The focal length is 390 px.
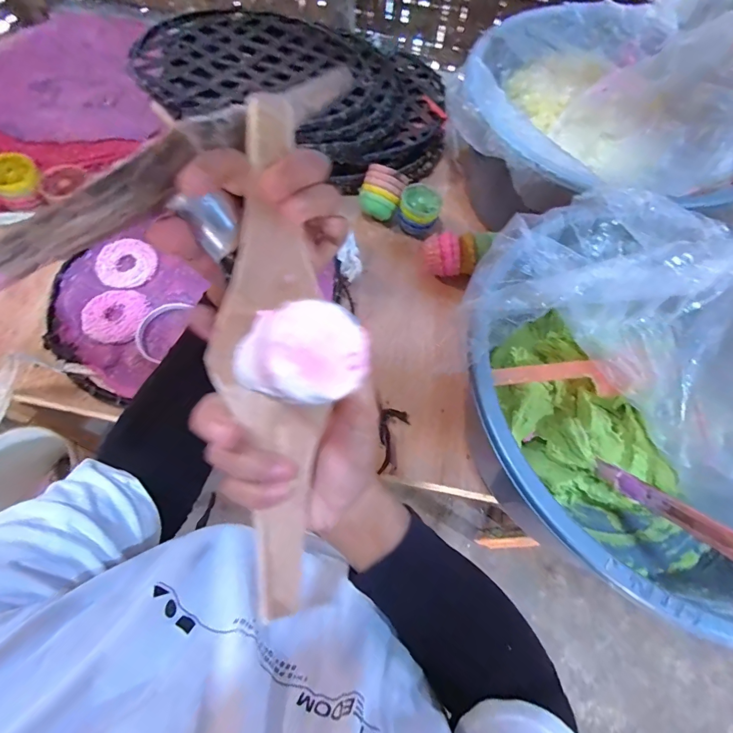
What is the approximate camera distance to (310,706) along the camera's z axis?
0.712 feet

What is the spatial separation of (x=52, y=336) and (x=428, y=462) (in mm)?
495

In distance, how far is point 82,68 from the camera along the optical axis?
69.7cm

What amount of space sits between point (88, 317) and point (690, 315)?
28.16 inches

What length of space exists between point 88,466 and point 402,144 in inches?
24.44

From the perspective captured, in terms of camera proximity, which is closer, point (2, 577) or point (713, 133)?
point (2, 577)

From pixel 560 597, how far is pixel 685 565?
3.099 ft

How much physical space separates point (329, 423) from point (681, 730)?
157.6 cm

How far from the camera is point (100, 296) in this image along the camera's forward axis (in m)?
0.52

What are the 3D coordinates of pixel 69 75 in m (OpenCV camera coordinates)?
(-0.519, -0.508, 0.687)

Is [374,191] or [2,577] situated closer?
[2,577]

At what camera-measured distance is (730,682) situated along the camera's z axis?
1.12m

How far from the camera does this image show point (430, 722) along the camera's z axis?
0.23 m

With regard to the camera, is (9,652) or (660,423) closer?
(9,652)

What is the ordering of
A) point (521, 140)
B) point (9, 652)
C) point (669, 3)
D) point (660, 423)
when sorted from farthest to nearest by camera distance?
1. point (669, 3)
2. point (521, 140)
3. point (660, 423)
4. point (9, 652)

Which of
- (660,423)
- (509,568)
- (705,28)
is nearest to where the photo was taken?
(660,423)

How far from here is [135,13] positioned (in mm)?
925

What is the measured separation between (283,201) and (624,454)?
44.3 cm

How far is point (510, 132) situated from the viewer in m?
0.48

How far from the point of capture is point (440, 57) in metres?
0.88

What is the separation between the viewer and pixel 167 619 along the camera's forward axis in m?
0.23

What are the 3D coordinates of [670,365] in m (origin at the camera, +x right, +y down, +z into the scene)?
(0.327, -0.001, 0.424)

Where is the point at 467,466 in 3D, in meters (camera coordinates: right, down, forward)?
(0.124, 0.122, 0.480)
